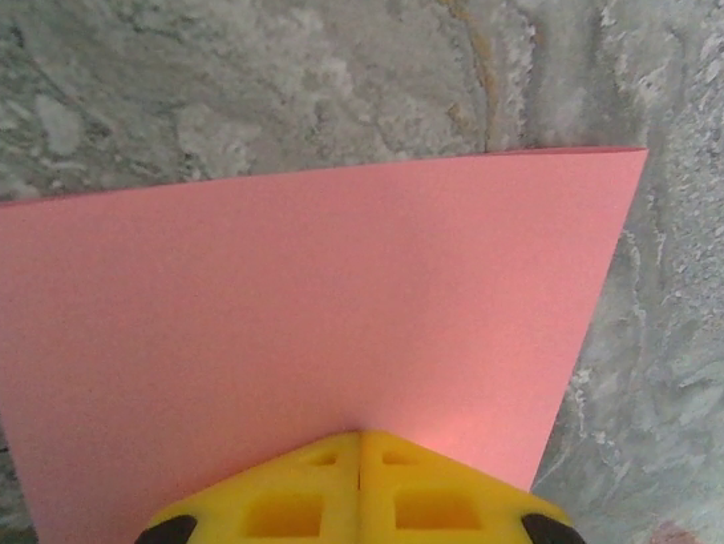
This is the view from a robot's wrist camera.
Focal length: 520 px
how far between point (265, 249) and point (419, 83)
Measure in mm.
29
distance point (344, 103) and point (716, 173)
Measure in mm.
94
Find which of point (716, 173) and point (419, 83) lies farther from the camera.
point (716, 173)
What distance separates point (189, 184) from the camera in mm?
57
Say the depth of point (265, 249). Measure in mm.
65
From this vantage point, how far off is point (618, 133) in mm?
91
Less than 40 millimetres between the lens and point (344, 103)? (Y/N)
N
